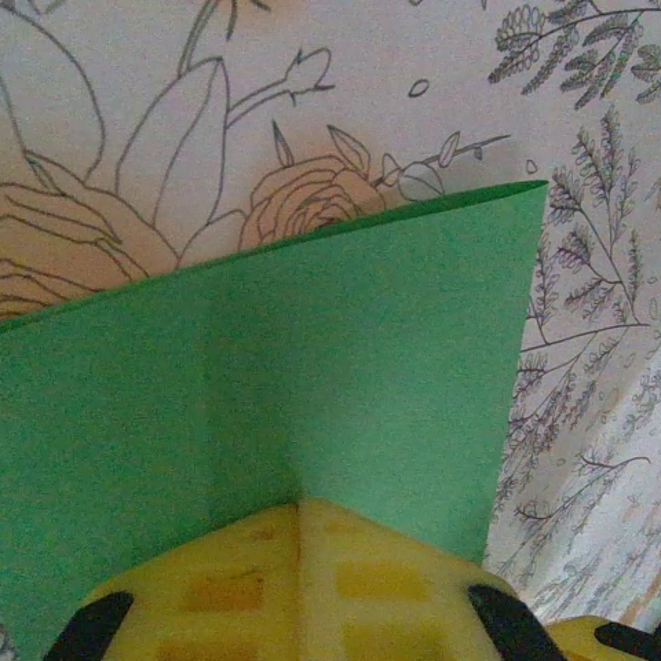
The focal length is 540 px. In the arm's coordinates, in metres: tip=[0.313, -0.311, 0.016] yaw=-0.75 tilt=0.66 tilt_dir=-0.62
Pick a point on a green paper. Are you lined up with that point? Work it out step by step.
Green paper: pixel (332, 364)
Going straight down, the gripper lands at: (296, 524)
Error right in the image ≈ 0.005 m
Error up in the image ≈ 0.031 m
Image right, in the arm's axes = (cos(yaw), sin(yaw)) = (cos(-0.75), sin(-0.75)) = (0.732, -0.682)
Image up, in the arm's axes = (-sin(yaw), cos(yaw)) = (0.682, 0.732)
Move = error right × image right + error up × image up = 0.005 × (0.732, -0.682) + 0.031 × (0.682, 0.732) = (0.025, 0.019) m
Goal = tip + move = (0.313, -0.311) + (0.025, 0.019) = (0.338, -0.292) m
Length of the move = √(0.025² + 0.019²) = 0.031 m
Lined up (within 0.02 m)? 0.031 ≥ 0.02, so no
